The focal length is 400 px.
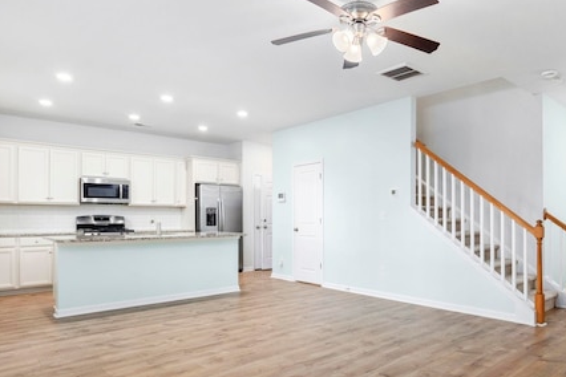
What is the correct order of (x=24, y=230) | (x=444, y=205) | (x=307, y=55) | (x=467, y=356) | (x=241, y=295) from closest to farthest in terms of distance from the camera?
1. (x=467, y=356)
2. (x=307, y=55)
3. (x=444, y=205)
4. (x=241, y=295)
5. (x=24, y=230)

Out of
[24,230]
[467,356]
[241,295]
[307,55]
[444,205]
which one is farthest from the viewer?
[24,230]

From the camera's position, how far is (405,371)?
284 cm

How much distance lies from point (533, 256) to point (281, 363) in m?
3.82

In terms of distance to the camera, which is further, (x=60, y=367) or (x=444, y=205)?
(x=444, y=205)

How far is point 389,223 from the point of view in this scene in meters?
5.60

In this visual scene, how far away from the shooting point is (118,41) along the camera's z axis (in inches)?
162

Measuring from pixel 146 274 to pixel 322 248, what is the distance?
274 centimetres

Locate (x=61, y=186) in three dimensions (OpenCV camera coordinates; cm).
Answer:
(-367, 1, 733)

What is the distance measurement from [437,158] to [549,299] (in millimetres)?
2306

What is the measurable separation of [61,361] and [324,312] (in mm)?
2677

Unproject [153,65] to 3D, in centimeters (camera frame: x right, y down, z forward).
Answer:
(-137, -131, 469)

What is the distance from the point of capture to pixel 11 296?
661 centimetres

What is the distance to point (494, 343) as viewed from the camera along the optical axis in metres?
3.37

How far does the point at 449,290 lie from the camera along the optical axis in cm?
471

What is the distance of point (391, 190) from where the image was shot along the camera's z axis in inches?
221

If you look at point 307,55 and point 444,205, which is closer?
point 307,55

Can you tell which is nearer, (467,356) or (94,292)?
(467,356)

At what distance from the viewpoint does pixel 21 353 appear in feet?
12.1

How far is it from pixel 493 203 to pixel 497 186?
117 cm

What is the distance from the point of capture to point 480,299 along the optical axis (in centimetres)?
439

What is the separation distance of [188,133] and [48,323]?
180 inches

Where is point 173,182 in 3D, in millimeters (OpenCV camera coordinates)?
(-2146, -87, 8429)
